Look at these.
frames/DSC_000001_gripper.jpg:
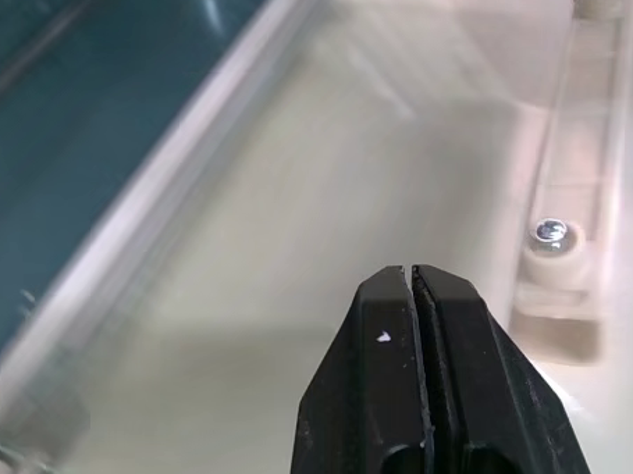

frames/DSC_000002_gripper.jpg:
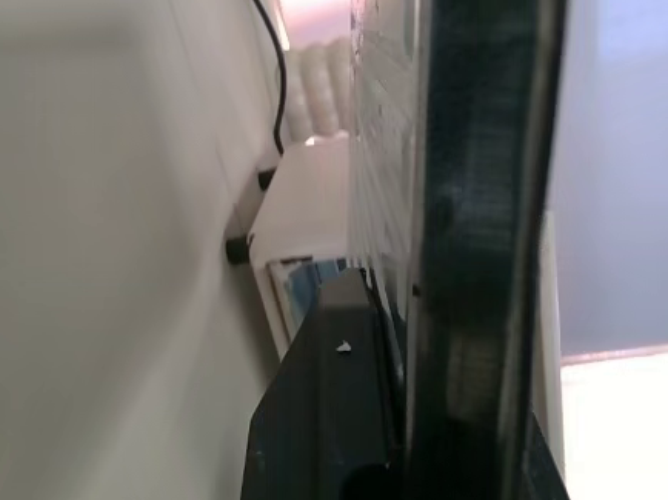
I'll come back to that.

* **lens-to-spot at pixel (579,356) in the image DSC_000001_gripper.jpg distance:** 0.167m
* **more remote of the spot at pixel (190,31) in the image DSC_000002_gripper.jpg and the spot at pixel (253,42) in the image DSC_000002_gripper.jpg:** the spot at pixel (253,42) in the image DSC_000002_gripper.jpg
